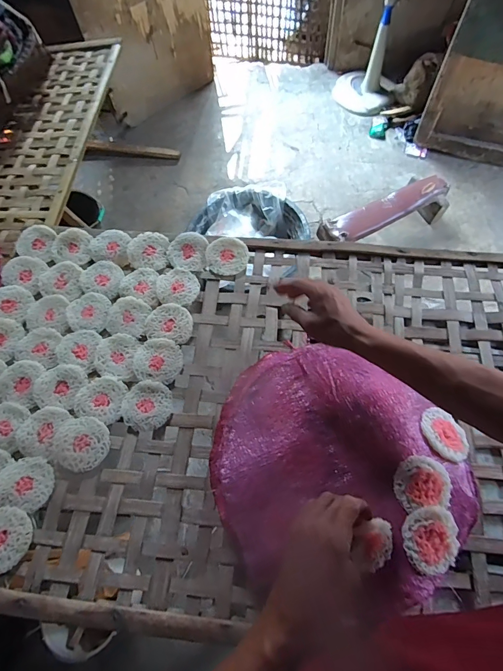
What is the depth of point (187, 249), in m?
0.67
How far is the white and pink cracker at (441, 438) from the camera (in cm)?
52.2
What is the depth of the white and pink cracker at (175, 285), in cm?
65.0
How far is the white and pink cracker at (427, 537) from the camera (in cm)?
45.0
